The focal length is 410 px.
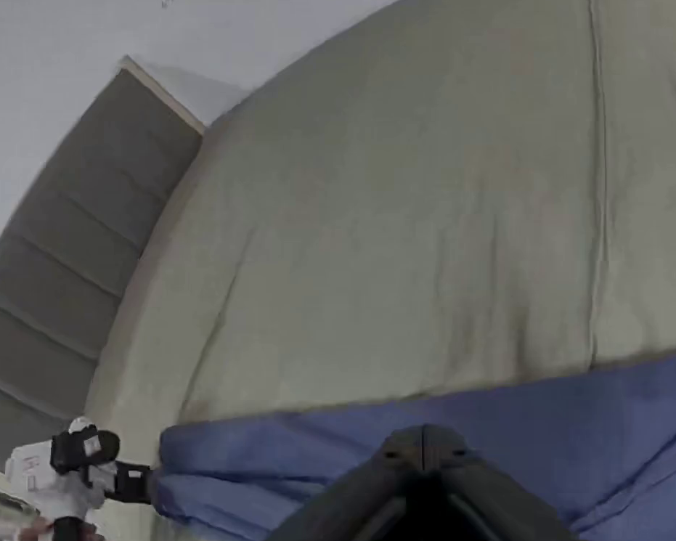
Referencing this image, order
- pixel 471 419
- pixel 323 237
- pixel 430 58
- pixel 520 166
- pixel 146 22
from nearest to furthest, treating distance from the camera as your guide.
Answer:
pixel 471 419 → pixel 520 166 → pixel 323 237 → pixel 430 58 → pixel 146 22

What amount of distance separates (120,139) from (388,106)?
2.833ft

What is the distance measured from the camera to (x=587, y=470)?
186 mm

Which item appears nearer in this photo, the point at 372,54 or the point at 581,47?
the point at 581,47

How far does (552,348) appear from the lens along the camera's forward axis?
25.4 cm

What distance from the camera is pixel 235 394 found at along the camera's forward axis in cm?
46.1

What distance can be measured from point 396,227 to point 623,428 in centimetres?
29.5

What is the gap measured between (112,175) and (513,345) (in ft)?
3.616

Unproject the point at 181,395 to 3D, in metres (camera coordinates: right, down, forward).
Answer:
(-0.224, 0.172, 0.542)

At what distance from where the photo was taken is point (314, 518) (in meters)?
0.070

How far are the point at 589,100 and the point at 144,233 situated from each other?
107.0cm

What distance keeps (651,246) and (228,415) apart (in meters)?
0.451

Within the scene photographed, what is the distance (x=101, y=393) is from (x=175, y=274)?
0.317 meters

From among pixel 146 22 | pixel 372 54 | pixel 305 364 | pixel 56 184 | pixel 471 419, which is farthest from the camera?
pixel 146 22

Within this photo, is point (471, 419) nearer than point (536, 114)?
Yes

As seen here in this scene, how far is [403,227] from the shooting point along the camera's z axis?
418 mm

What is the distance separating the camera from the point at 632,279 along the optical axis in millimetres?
235

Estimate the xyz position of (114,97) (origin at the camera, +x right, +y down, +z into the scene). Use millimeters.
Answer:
(-686, -496, 1064)

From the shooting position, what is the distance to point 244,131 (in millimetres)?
976

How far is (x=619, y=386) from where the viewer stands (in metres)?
0.197

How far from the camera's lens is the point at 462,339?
0.306 m

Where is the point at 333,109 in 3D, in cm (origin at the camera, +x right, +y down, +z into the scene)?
(-1.5, -28.4, 69.7)

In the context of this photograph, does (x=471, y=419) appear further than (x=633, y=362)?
Yes
